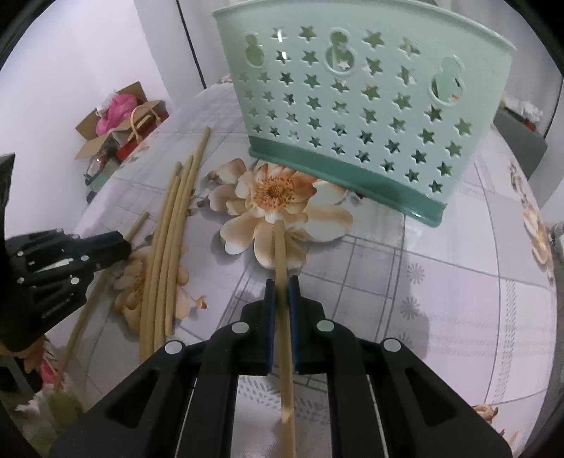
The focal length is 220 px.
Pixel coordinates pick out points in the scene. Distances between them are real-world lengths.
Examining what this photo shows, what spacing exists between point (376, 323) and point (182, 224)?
16.4cm

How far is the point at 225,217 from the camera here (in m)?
0.171

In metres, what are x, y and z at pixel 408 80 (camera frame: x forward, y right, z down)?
(0.076, 0.066, -0.078)

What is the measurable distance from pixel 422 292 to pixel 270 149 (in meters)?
0.170

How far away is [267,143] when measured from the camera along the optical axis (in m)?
0.183

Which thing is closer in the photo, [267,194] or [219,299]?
[219,299]

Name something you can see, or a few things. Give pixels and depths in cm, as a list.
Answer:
- mint-green basket (352, 106): 11.2 cm
- single chopstick (280, 247): 14.7 cm

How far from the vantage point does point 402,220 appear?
147 millimetres

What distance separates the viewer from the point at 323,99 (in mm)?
119

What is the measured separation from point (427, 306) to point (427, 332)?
17 millimetres

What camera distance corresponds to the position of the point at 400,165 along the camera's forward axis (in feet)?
0.406

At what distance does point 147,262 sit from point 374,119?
0.655ft

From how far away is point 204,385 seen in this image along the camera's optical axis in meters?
0.047

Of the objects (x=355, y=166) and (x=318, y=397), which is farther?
(x=355, y=166)

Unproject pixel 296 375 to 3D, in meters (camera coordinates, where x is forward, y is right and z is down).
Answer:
(0.103, 0.009, 0.082)

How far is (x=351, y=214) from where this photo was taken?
156mm

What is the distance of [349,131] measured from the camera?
12.9 cm

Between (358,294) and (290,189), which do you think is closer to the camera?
(358,294)
